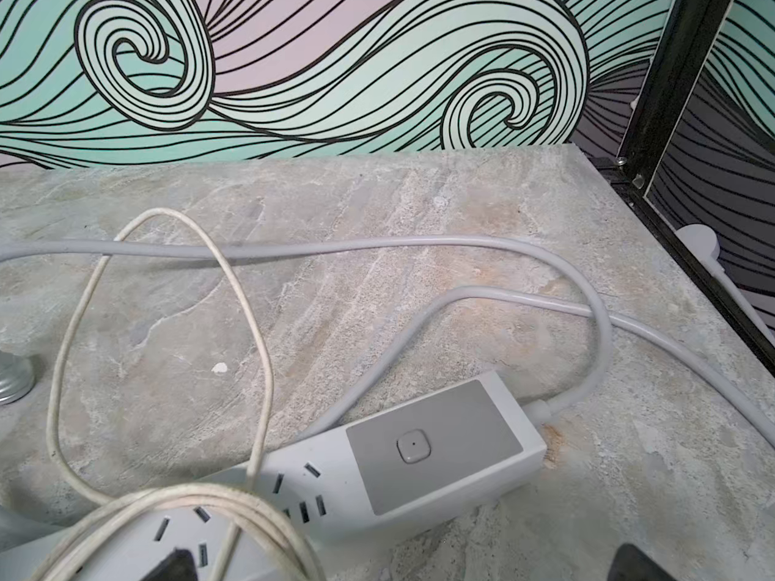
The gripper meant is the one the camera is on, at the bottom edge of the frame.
The lateral move that lines the hand up with the grey power strip at <389, 474> is 0.003 m to the left.
